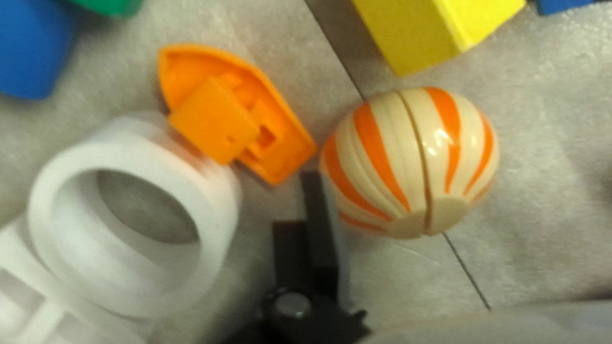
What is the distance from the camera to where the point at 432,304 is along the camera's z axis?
0.23 meters

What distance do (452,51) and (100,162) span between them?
0.359 feet

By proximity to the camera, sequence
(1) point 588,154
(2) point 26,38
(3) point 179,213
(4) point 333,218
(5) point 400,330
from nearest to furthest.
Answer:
(5) point 400,330 < (4) point 333,218 < (2) point 26,38 < (1) point 588,154 < (3) point 179,213

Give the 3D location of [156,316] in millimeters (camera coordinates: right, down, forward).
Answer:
(-53, 51, 205)

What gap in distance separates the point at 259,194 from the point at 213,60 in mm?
59

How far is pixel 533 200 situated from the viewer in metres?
0.22

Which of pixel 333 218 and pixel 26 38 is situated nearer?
pixel 333 218

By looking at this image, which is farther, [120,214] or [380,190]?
[120,214]

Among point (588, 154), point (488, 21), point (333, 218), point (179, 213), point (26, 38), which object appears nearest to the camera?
point (333, 218)

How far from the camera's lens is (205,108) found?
17.8cm

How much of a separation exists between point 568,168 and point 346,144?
0.09 metres

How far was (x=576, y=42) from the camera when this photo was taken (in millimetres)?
196

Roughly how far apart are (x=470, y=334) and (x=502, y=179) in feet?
0.47

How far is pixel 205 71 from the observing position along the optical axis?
18.7 cm

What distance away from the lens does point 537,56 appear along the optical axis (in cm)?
19.8

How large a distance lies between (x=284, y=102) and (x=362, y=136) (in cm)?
3.9

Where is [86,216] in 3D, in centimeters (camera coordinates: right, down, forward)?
(-7.9, 1.6, 20.7)

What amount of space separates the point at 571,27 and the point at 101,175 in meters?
0.17

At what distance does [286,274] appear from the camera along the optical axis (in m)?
0.12

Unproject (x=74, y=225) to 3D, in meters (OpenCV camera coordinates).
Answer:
(-0.080, 0.018, 0.200)

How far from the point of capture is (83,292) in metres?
0.20

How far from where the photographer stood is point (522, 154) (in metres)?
0.21

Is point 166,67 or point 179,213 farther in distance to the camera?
point 179,213
